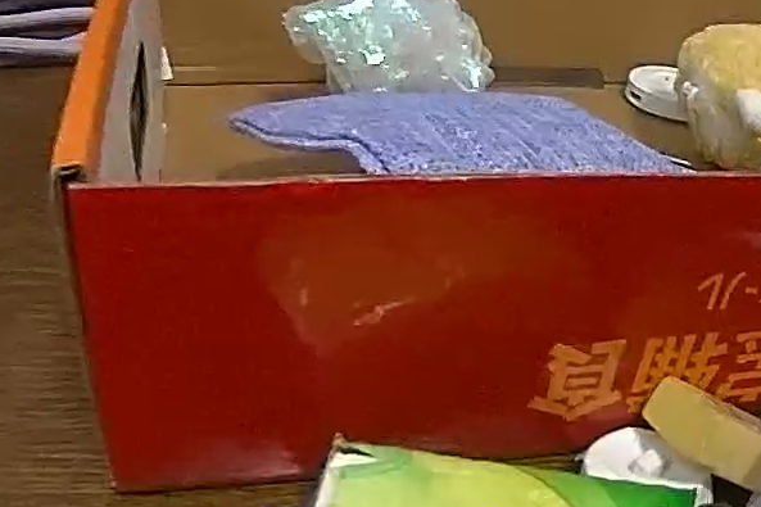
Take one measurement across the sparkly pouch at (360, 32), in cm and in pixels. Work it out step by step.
True size: about 6.9 cm
Edge pixels: (286, 32), (479, 32)
Apparent size = 479 - 286 = 193 px
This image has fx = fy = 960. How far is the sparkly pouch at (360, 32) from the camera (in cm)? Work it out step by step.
Depth = focal length * true size / apparent size = 960 * 6.9 / 193 = 34.3 cm
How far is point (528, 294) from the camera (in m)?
0.181
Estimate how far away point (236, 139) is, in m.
0.326
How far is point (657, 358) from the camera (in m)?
0.199
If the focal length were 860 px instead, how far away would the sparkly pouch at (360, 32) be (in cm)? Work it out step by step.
Depth = focal length * true size / apparent size = 860 * 6.9 / 193 = 30.7 cm
